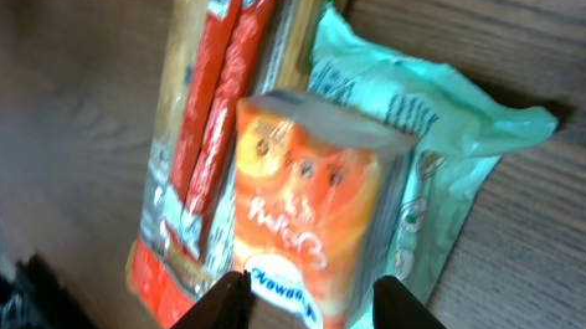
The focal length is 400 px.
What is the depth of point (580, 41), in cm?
11.8
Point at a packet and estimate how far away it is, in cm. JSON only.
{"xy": [322, 159], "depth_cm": 10.7}
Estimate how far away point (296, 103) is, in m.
0.124
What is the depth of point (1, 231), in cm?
48.4
